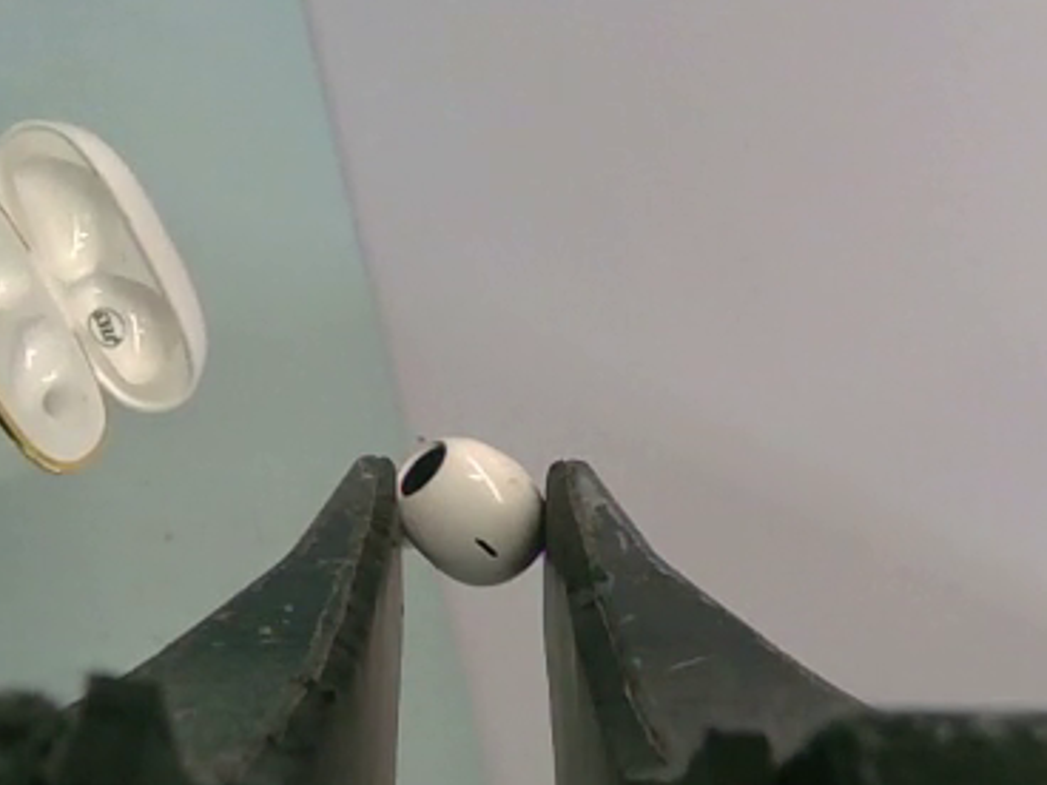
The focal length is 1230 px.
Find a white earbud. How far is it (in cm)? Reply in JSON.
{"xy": [470, 496], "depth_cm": 13.5}
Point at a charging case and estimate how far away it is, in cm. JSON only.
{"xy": [27, 274], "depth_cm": 19.8}
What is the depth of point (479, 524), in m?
0.135
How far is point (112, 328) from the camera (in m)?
0.208
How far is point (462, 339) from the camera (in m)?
0.825
